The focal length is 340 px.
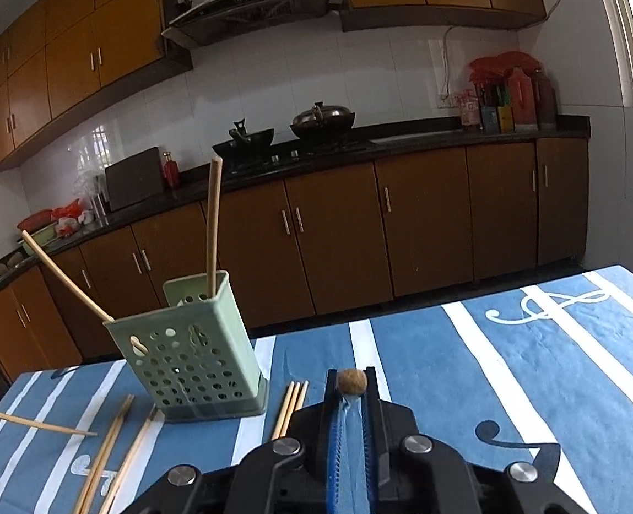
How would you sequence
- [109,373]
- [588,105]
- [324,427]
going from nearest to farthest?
[324,427] < [109,373] < [588,105]

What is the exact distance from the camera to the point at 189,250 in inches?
56.77

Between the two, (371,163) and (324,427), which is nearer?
(324,427)

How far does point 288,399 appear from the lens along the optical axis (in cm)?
32.2

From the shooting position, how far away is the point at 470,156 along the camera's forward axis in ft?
4.273

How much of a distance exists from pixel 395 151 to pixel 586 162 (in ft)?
3.391

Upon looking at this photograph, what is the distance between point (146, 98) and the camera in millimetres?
1705

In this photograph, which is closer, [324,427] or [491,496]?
[491,496]

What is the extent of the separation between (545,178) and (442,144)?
55.9 centimetres

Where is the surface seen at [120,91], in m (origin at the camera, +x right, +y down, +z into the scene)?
(-1.114, -0.948, 1.515)

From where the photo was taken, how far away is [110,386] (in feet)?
1.340

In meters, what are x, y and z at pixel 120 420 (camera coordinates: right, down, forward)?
(-0.249, 0.190, 0.334)

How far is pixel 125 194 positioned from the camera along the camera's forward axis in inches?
71.20

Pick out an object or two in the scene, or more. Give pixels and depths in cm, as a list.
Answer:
- green perforated utensil holder (187, 350): 28.6 cm

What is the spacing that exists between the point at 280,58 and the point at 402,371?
1.828 metres

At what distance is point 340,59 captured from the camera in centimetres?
165.7

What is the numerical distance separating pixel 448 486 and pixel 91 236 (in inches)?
69.90

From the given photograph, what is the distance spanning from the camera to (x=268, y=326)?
5.321 ft
